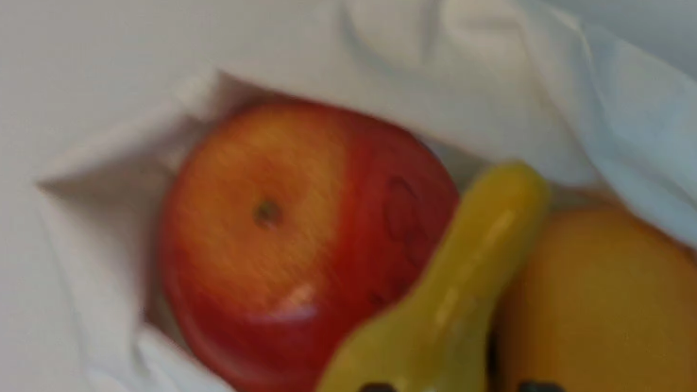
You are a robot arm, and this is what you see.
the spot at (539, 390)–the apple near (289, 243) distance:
0.10 metres.
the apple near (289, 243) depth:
0.20 metres.
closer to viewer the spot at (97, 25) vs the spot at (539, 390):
The spot at (539, 390).
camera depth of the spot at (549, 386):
0.11 metres.
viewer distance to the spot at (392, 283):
0.20 metres.
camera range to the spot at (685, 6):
0.35 metres.
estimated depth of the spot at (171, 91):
0.36 metres.
